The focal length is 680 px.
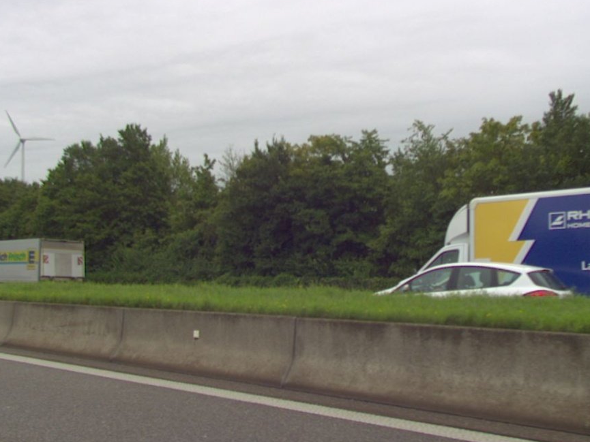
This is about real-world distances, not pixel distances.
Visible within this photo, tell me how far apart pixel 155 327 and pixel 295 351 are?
265 centimetres

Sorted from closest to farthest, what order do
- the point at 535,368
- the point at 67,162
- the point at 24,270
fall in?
1. the point at 535,368
2. the point at 24,270
3. the point at 67,162

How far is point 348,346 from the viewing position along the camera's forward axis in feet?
24.5

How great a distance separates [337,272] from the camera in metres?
46.7

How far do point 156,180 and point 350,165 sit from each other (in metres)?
26.3

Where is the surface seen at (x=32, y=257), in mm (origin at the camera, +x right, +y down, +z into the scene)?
(-14074, 1937, 36285)

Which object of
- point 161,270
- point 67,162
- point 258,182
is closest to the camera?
point 258,182

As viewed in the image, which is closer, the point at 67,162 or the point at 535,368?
the point at 535,368

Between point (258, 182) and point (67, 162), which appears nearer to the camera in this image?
point (258, 182)

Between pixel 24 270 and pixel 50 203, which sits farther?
pixel 50 203

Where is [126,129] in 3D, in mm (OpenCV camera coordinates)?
(-16600, -8779, 67485)

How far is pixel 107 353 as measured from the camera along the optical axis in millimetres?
10210

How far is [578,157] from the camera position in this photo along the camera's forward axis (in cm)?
3828

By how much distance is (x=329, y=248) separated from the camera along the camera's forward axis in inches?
1847

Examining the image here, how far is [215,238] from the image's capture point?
58.1m

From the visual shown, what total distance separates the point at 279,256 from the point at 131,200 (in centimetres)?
2463

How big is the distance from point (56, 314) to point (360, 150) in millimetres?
39697

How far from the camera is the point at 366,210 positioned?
4640cm

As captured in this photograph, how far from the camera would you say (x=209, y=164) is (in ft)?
209

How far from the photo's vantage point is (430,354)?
679 centimetres

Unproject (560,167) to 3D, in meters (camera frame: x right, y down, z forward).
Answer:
(14.26, -2.80, 36.85)

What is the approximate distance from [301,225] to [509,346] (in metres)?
40.7

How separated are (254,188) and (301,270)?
23.1 ft
